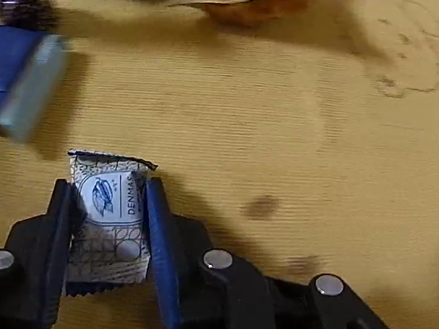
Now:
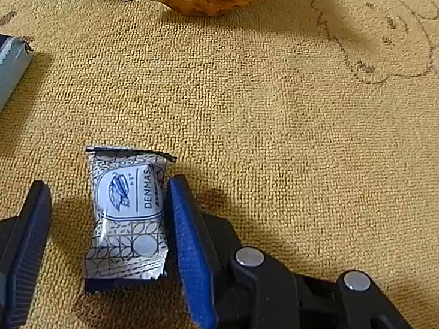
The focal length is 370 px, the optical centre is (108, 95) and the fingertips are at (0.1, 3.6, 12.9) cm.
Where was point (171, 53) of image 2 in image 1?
[211, 60]
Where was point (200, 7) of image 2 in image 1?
[237, 16]
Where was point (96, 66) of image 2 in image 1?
[138, 71]
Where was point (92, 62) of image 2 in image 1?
[133, 66]
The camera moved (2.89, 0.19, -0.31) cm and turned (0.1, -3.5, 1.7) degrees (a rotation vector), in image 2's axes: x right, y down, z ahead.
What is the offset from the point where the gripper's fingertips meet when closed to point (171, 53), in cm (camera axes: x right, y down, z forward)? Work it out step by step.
In image 1: (211, 60)
Lens distortion: small
With the camera's turn undone = (211, 60) rotated by (-0.1, 3.5, -1.7) degrees = (235, 57)
Shift in x = 235 - 171 = 64 px
Pixels from centre = 235 - 108 = 127 px
Depth = (focal length * move right - pixels from centre * move ahead) / shift = (370 * 2.89 - 127 * (-0.31)) / 64 = (1069.3 - (-39.37)) / 64 = 1108.67 / 64 = 17.3 cm
Right of the camera = (x - centre x) * depth / focal length = (171 - 108) * 17.3 / 370 = 2.9 cm
Down from the camera = (y - centre y) * depth / focal length = (53 - 95) * 17.3 / 370 = -2.0 cm
From the fingertips = (right, down, depth) - fingertips = (2.9, -2.0, 17.3) - (0.1, 3.6, 12.9) = (2.8, -5.6, 4.4) cm
Between the fingers? no
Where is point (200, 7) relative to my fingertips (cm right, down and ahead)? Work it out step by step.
In image 1: (237, 16)
Lens distortion: too large to triangulate
Depth ≈ 17.0 cm
Right of the camera ≈ 4.4 cm
Down from the camera ≈ -4.2 cm
From the fingertips = (right, down, depth) - fingertips = (4.4, -4.2, 17.0) - (0.1, 3.6, 12.9) = (4.3, -7.8, 4.1) cm
Between the fingers? no
